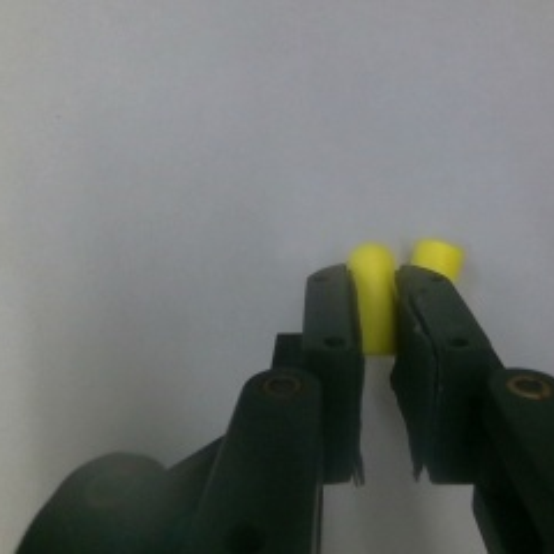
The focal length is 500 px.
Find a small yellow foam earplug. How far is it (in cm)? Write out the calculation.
Pixel: (372, 259)
Endpoints: (370, 243), (377, 353)
Size in the image = sqrt((377 - 370)**2 + (353 - 243)**2) = 110 px
Actual size ~ 2.1 cm
Distance from the camera = focal length * actual size / size in the image = 500 * 2.1 / 110 = 9.5 cm
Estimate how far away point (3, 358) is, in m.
0.125
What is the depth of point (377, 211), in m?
0.134
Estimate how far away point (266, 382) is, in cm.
6.9
